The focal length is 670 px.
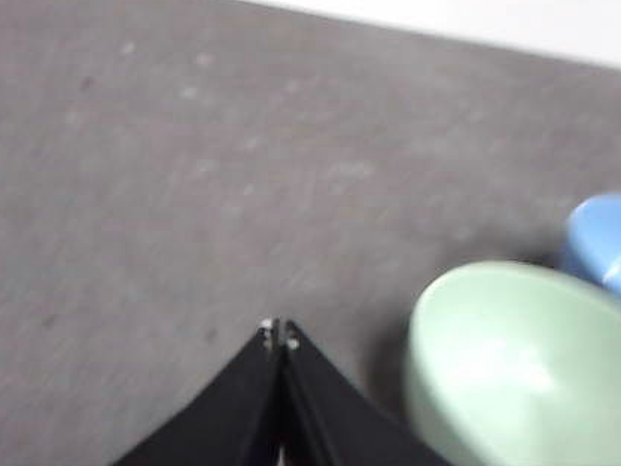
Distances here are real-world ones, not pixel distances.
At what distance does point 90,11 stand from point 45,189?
1.023 ft

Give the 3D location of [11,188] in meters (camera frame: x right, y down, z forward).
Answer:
(-0.171, -0.026, 0.379)

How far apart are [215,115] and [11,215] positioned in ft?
0.66

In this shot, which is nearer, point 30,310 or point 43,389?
point 43,389

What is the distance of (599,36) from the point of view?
86.5 cm

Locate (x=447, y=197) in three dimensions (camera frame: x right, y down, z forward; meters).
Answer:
(0.103, -0.027, 0.515)

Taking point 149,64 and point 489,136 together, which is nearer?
point 149,64

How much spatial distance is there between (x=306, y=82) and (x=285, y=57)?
0.188 feet

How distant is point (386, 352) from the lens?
35.6cm

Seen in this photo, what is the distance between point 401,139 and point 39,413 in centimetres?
39.0

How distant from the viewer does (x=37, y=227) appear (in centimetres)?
35.9

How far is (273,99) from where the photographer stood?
0.58 metres

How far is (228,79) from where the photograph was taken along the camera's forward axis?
585 mm

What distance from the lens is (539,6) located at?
2.721ft

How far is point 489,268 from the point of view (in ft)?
1.09

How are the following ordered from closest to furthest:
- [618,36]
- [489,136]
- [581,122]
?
[489,136] < [581,122] < [618,36]

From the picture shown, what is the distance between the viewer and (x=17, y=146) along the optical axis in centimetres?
41.5

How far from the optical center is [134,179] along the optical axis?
420mm

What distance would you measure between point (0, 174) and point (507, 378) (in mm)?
300

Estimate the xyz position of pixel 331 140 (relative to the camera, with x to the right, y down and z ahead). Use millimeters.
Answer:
(17, -74, 539)

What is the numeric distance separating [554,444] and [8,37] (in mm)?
490

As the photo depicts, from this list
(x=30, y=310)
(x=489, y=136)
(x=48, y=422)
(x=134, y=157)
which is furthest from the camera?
(x=489, y=136)
